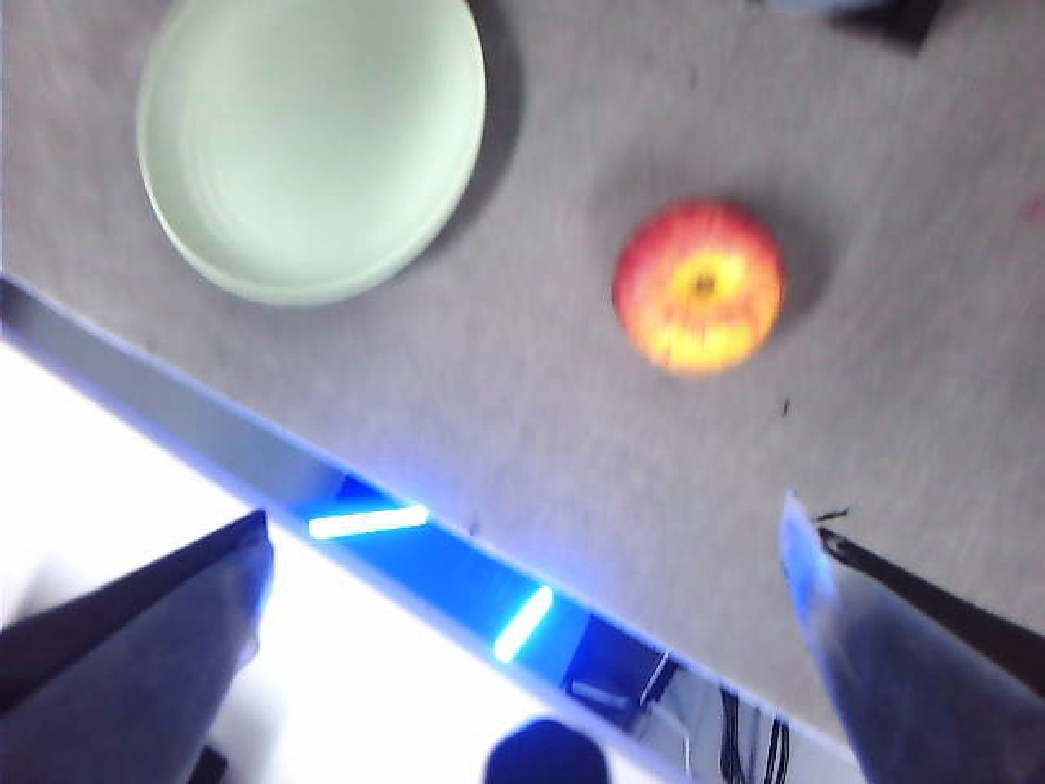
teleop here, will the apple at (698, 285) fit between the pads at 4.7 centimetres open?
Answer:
no
